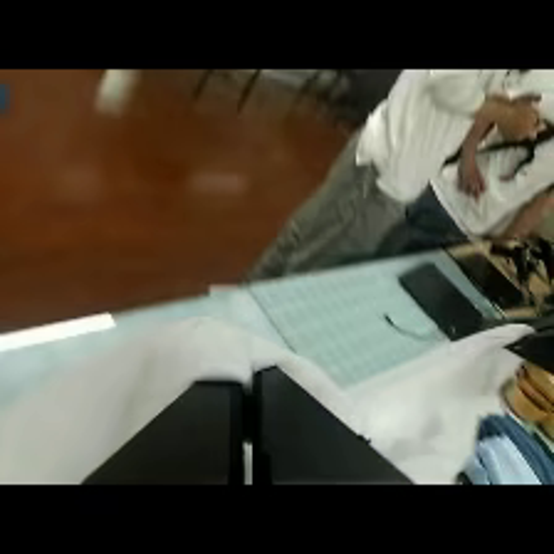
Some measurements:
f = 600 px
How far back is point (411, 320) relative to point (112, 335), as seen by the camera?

About 0.59 m.

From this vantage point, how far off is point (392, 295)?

About 1.45 m.

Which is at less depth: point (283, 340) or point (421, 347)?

Point (283, 340).

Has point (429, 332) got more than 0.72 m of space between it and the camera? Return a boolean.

True

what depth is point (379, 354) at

About 1.22 m.

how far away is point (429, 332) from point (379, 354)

About 0.27 m.

